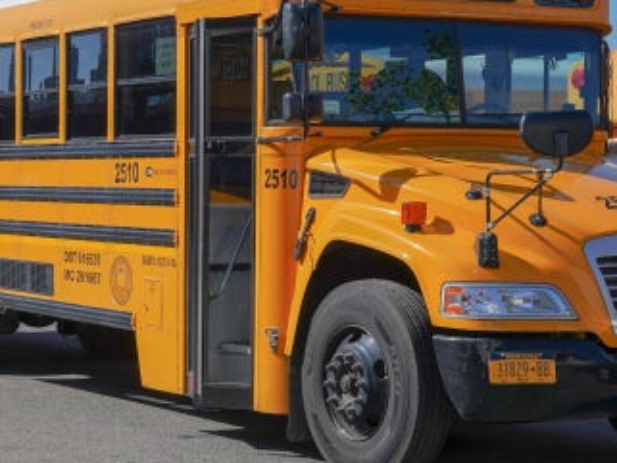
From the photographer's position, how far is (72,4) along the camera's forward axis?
32.0 feet

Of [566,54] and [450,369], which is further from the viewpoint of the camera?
[566,54]

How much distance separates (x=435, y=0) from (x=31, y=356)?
602cm

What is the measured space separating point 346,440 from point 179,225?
1695mm

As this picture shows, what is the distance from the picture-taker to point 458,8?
8.16m

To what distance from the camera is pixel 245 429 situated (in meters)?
9.09

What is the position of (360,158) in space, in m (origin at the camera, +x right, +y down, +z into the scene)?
(0.24, -0.34, 7.64)

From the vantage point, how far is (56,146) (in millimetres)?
9783

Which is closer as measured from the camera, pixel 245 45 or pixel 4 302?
pixel 245 45

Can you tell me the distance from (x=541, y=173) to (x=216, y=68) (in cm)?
205

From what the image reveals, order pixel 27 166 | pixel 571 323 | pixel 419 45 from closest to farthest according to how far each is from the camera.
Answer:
pixel 571 323
pixel 419 45
pixel 27 166

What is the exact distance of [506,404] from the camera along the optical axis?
677 cm

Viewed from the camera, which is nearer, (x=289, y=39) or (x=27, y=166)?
(x=289, y=39)

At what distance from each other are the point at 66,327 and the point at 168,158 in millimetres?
3144

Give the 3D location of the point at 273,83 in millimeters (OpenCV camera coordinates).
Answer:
(-166, -710, 7927)

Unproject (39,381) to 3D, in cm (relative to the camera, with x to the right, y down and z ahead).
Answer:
(-185, 103, 1128)

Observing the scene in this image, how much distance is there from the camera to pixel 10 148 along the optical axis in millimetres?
10369

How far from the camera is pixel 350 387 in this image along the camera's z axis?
7.38m

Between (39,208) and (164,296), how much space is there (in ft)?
5.73

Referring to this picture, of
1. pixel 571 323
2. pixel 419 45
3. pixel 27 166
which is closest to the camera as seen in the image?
pixel 571 323

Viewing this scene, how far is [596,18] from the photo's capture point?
8.59 meters

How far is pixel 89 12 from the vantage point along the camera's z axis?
9509 mm

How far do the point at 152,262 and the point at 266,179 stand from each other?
114 centimetres
